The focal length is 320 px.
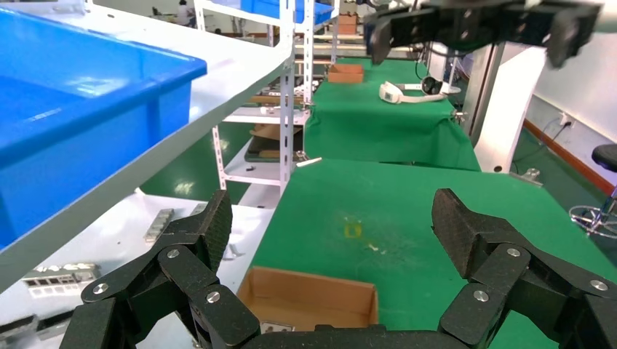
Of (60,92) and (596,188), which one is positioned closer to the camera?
(60,92)

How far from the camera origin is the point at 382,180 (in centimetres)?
75.2

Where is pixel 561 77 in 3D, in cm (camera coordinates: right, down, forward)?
(223.2, -89.6, 277.7)

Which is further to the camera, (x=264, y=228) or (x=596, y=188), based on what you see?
(x=596, y=188)

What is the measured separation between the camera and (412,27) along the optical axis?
24.5cm

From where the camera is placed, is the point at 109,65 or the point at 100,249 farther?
the point at 100,249

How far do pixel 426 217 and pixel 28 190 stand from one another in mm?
609

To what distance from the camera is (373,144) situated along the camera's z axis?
1.318 metres

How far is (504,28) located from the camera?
233 millimetres

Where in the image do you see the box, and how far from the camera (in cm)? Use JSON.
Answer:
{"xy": [313, 298], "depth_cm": 44.5}

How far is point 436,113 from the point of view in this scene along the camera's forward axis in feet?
4.044

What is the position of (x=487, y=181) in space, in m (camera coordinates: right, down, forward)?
(0.426, 0.007, 0.754)

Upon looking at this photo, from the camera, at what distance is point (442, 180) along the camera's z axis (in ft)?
2.463

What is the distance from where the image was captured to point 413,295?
1.546ft

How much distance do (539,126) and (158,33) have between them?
3.441 m

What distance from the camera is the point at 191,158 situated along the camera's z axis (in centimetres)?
246.2

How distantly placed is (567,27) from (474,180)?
2.112 ft

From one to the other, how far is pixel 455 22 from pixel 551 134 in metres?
3.315
